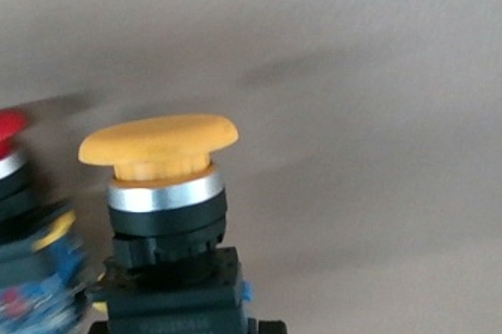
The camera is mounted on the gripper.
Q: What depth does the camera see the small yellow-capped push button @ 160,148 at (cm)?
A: 13.9 cm
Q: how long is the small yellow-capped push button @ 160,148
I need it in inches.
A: 1.4 in
